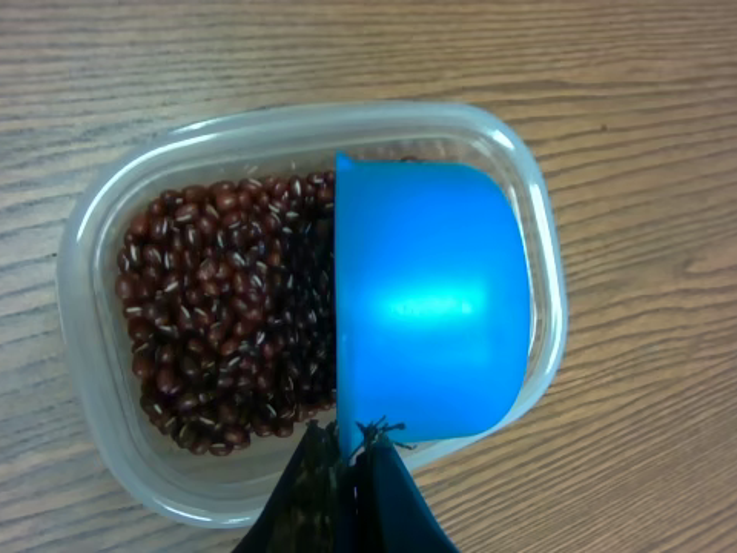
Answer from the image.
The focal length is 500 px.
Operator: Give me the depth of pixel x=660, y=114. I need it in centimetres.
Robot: 30.6 cm
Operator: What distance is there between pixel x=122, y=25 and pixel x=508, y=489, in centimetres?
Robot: 28.2 cm
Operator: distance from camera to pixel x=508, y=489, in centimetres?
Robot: 26.5 cm
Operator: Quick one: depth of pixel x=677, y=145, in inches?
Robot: 12.3 in
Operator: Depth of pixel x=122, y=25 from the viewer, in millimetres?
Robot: 194 mm
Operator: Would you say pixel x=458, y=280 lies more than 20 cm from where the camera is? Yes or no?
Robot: No
